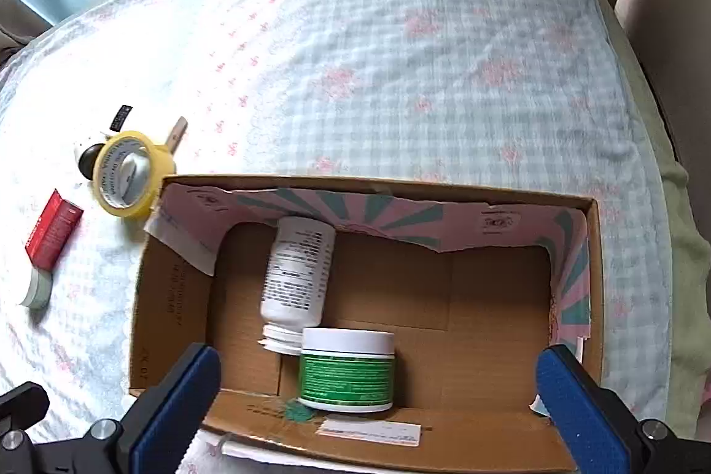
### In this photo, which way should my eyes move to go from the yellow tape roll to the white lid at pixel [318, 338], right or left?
right

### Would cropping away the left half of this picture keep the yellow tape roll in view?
no

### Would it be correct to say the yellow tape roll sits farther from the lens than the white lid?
yes

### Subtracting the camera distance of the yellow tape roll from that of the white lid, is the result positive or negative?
negative

